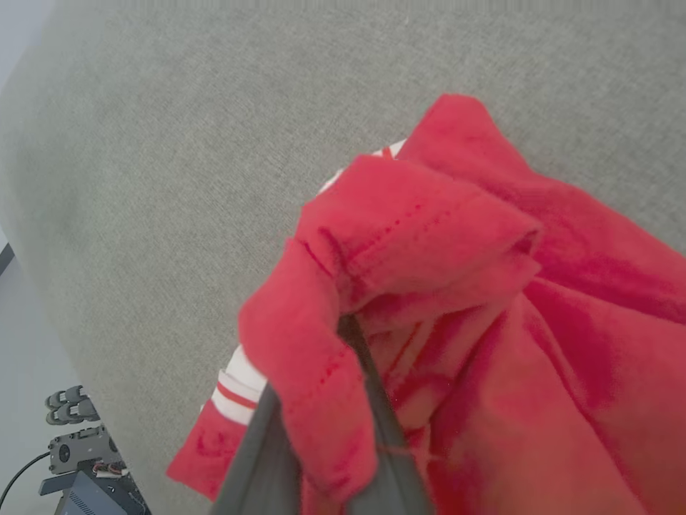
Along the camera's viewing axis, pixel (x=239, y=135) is 20.0 cm out.
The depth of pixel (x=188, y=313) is 19.3 cm.
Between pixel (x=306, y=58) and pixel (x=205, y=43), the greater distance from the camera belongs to pixel (x=205, y=43).
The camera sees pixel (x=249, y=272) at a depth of 18.1 cm.
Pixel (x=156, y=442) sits 19.2 cm from the camera.
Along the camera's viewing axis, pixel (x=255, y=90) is 20.3 cm out.
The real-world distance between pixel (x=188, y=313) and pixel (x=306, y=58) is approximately 15.8 cm.
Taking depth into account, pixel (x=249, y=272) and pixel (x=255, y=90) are 10.8 cm apart.
